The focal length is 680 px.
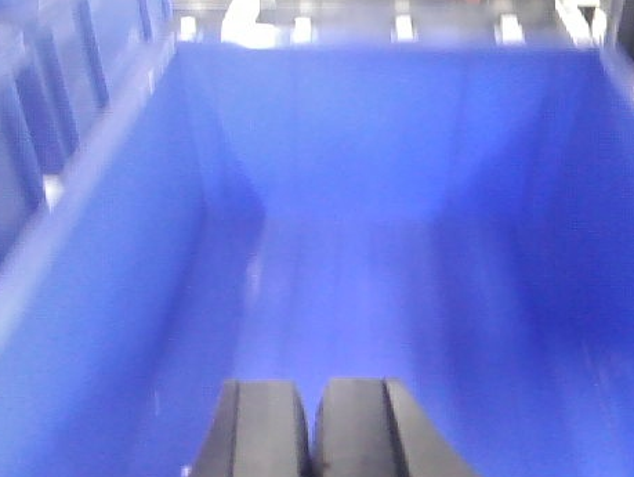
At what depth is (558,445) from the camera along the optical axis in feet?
1.410

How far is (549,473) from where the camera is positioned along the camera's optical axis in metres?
0.415

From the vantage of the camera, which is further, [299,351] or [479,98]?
[479,98]

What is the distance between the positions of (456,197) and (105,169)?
32.0cm

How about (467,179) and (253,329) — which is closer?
(253,329)

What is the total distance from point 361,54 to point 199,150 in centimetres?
15.7

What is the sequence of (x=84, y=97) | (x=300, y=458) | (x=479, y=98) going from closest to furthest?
(x=300, y=458) → (x=479, y=98) → (x=84, y=97)

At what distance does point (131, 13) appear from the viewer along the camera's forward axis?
0.827 metres

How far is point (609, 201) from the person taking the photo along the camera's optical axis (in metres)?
0.473

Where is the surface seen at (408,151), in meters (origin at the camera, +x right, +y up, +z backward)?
(0.077, 0.074, -0.578)

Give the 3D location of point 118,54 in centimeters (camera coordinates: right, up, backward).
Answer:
(-22.7, 21.0, -78.3)

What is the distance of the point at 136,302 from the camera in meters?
0.440

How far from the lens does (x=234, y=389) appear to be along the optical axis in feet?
0.387

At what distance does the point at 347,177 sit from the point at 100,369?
0.945 feet

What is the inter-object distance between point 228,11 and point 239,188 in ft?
1.561

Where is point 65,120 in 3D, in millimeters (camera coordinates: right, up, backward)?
(-235, 110, -642)

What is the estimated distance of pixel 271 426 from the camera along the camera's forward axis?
3.95 inches

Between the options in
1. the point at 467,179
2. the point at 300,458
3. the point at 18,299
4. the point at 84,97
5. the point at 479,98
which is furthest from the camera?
the point at 84,97

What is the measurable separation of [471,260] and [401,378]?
0.143 meters

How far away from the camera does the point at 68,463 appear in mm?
347

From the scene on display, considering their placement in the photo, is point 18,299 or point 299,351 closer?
point 18,299

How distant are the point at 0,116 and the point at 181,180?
14.5 cm

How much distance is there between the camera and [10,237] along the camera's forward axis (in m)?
0.547
